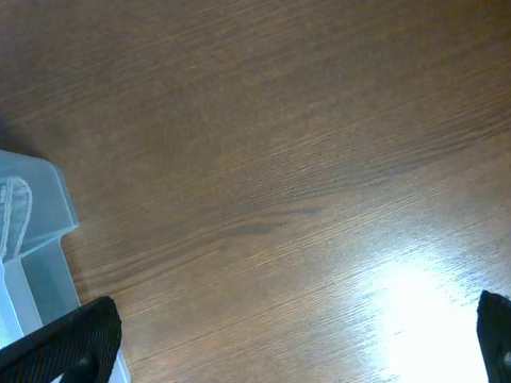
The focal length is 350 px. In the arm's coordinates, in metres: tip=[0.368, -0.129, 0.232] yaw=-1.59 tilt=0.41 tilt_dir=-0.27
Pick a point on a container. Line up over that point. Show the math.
Container: pixel (26, 285)
Going straight down, the gripper lands at: (259, 218)
Gap right in the picture ≈ -0.146 m
Gap up in the picture ≈ -0.028 m
Picture right, in the arm's axes = (cos(yaw), sin(yaw)) = (cos(-1.59), sin(-1.59)) = (-0.019, -1.000)
Picture up, in the arm's axes = (-sin(yaw), cos(yaw)) = (1.000, -0.019)
Move = gap right × picture right + gap up × picture up = -0.146 × (-0.019, -1.000) + (-0.028) × (1.000, -0.019) = (-0.025, 0.147) m
New position = tip + move = (0.368, -0.129) + (-0.025, 0.147) = (0.343, 0.018) m
Length of the move = √((-0.025)² + 0.147²) = 0.149 m
Lined up to begin with (within 0.02 m)? 0.149 ≥ 0.02, so no
